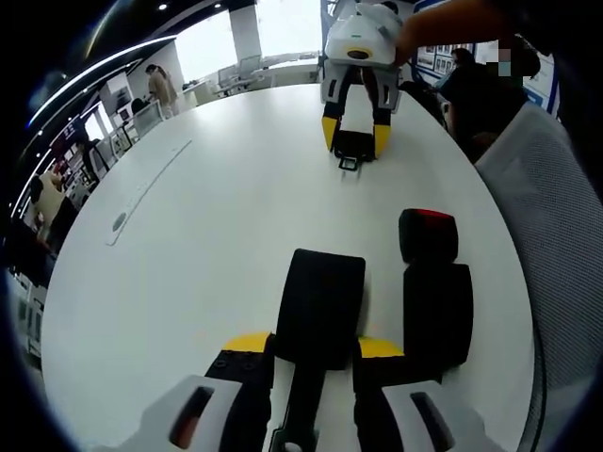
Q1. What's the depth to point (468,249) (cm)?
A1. 16.5 cm

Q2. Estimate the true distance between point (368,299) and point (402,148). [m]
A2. 0.247 m

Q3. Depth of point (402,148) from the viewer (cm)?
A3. 26.8 cm

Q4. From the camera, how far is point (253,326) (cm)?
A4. 14.3 cm

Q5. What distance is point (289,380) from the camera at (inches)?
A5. 4.7 in

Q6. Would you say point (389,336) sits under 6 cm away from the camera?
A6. no

